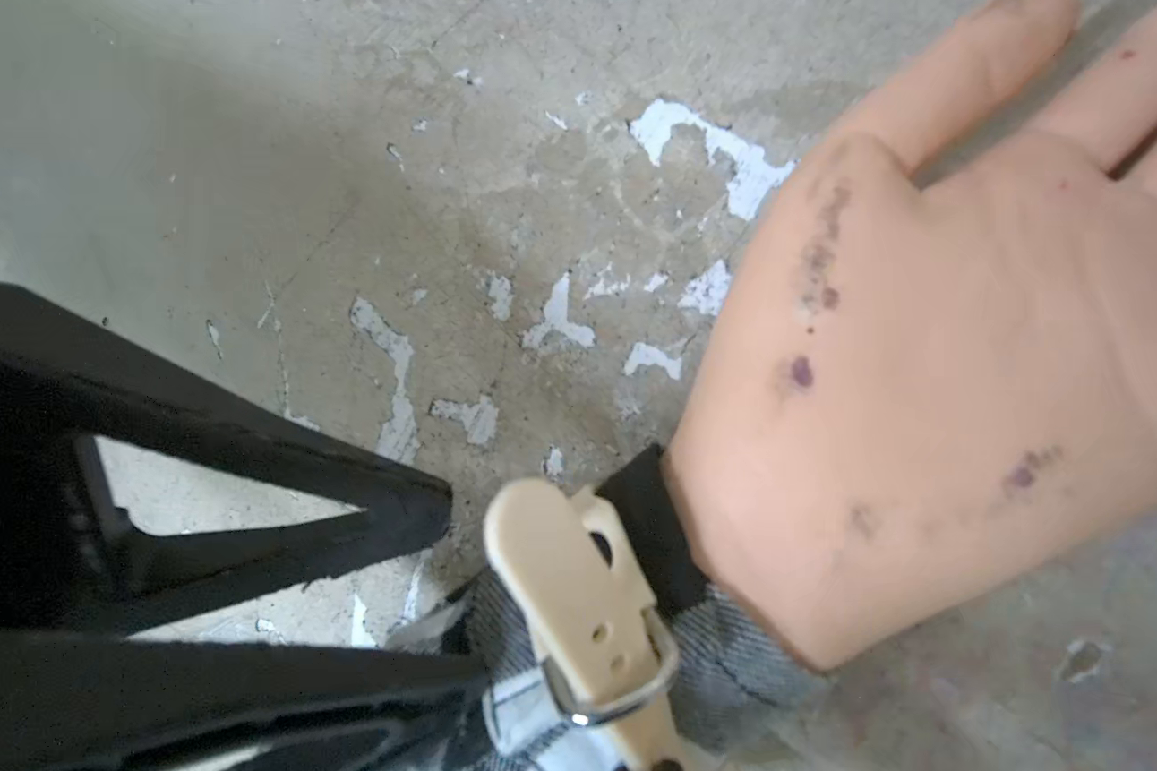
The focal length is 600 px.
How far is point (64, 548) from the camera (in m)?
0.107
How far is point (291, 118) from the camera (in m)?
0.218
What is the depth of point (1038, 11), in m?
0.113
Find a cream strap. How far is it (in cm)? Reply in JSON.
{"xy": [598, 632], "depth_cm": 9.3}
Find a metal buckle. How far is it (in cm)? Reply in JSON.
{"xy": [580, 715], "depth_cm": 9.3}
